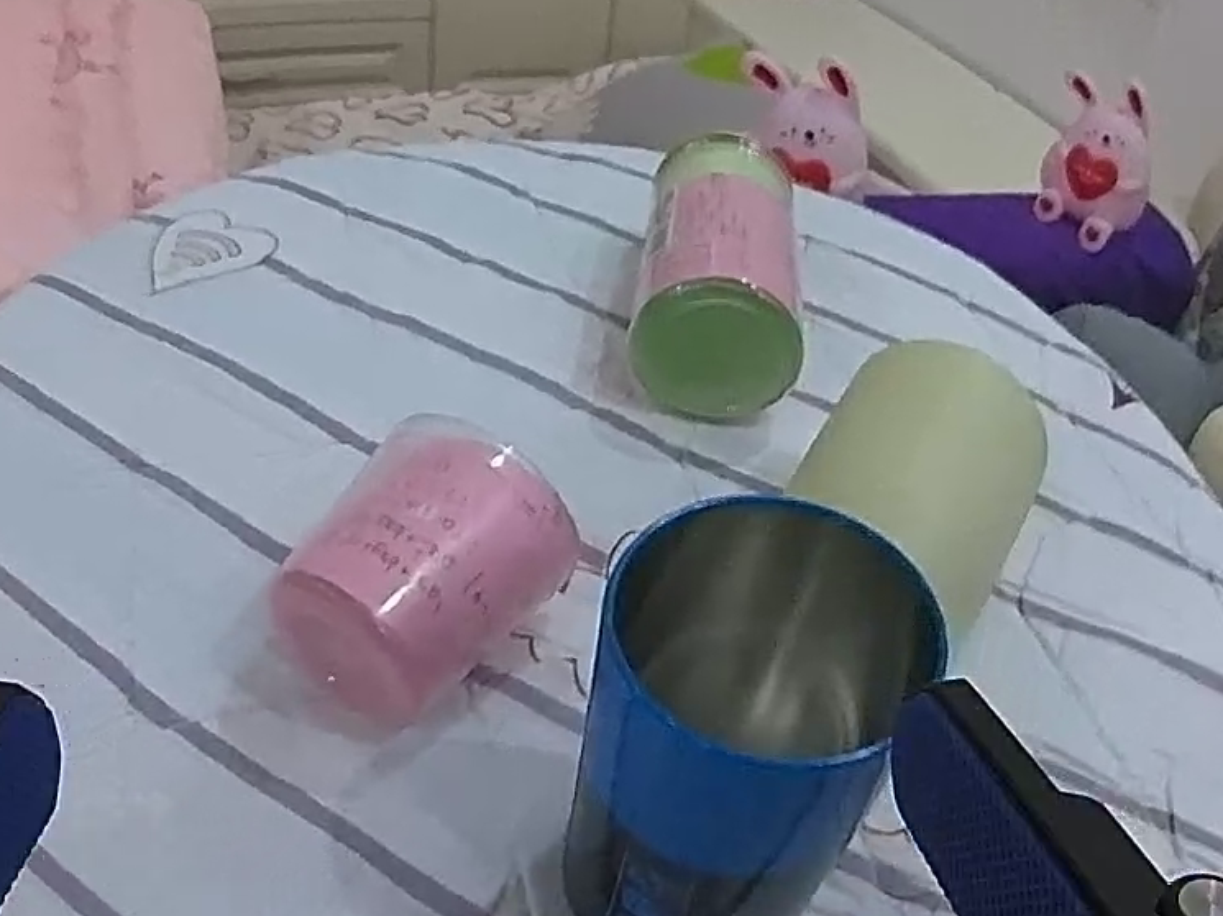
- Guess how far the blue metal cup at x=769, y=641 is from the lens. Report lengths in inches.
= 7.8
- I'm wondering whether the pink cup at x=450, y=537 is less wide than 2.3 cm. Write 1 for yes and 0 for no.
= 0
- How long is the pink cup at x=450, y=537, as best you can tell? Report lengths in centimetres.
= 8.2
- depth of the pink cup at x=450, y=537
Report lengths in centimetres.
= 26.0
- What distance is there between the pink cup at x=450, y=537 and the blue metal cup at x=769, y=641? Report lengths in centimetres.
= 9.2
